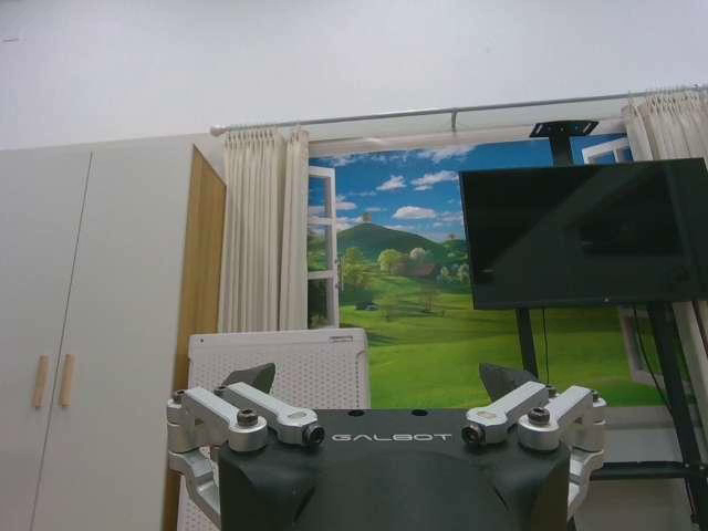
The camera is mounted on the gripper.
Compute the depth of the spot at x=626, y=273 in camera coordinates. 1.59 metres.
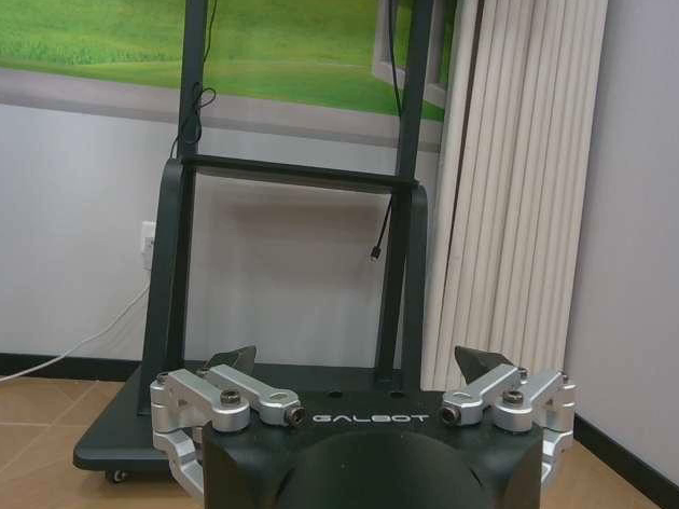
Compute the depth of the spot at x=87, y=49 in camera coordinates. 1.02 metres.
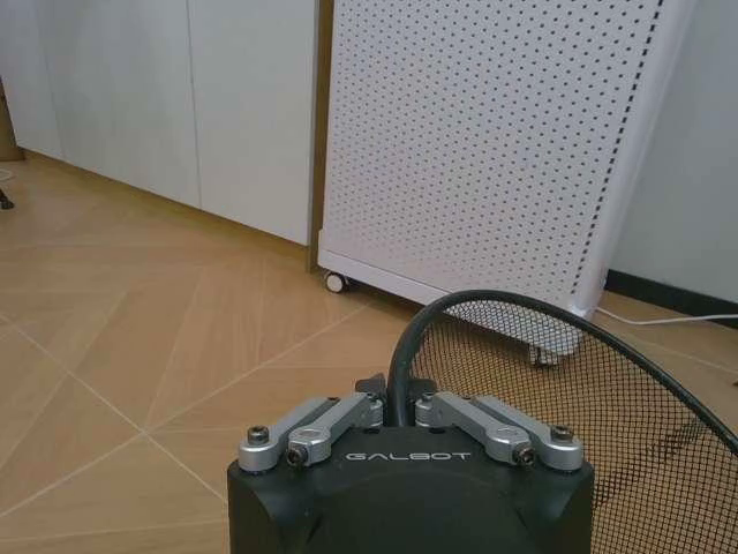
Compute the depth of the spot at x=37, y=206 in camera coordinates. 1.42 metres.
